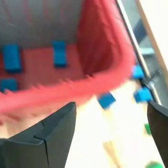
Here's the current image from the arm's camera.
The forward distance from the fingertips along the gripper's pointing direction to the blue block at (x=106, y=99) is 9 in.
